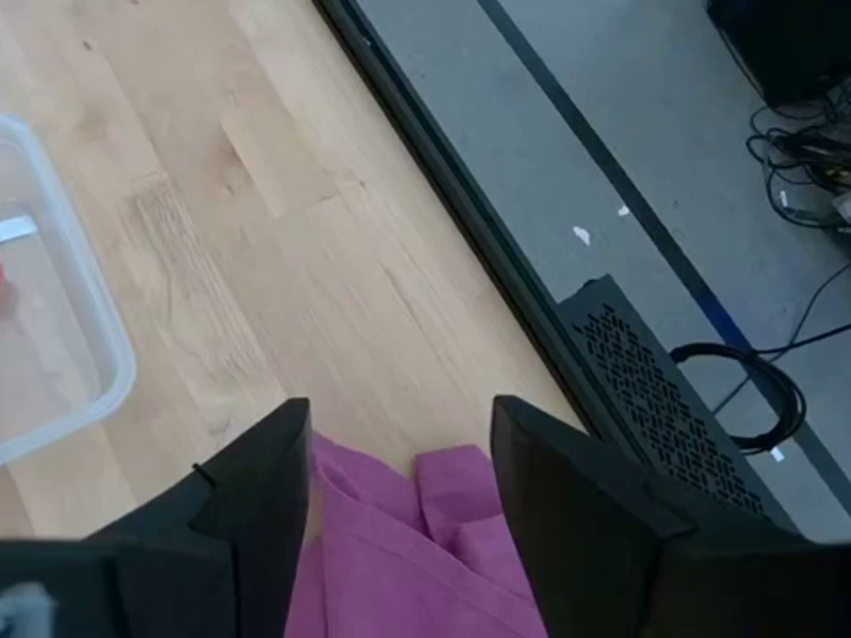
How far do the arm's fingertips sit from the magenta cloth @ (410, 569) (cm)? Digits only. Answer: 19.1
